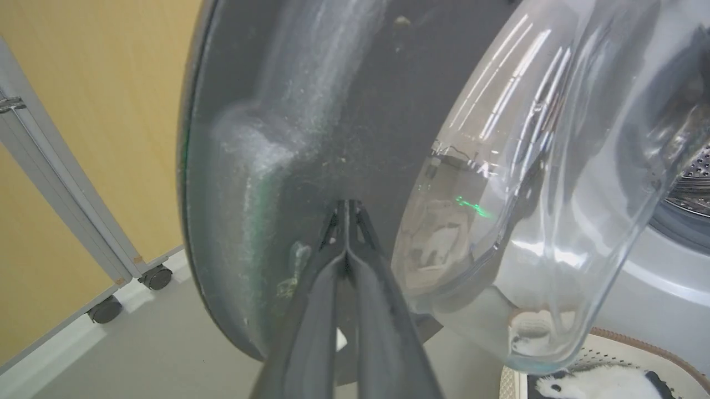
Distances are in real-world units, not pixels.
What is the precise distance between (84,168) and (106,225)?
145 mm

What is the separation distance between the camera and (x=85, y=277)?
1.996ft

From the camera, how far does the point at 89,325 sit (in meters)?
0.635

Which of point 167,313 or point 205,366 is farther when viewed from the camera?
point 167,313

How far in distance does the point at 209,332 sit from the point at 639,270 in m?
0.844

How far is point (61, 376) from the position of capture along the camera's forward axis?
0.538 m

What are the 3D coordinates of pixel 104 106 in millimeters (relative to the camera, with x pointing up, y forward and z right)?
(183, 548, -518)

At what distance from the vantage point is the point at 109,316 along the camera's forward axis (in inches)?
25.77

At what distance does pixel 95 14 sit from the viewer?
48.9 cm

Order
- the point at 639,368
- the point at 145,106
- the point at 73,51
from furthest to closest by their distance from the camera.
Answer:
the point at 145,106 → the point at 73,51 → the point at 639,368

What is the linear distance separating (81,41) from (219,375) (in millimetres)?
713

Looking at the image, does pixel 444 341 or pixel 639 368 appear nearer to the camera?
pixel 639 368

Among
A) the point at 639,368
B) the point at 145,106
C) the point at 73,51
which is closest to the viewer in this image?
the point at 639,368

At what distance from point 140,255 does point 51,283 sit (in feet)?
0.585

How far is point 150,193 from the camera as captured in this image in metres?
0.679

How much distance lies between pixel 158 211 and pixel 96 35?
41.6 cm

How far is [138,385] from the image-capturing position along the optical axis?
528mm

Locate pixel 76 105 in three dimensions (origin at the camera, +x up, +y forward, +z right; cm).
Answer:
(17.5, 50.8, -54.4)

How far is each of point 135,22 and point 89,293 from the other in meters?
0.636

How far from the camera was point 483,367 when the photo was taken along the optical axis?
538 mm

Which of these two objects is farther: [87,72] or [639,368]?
[87,72]

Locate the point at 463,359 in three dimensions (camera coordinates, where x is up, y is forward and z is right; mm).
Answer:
(-347, 553, 233)

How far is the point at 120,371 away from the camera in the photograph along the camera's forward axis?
54.9 cm
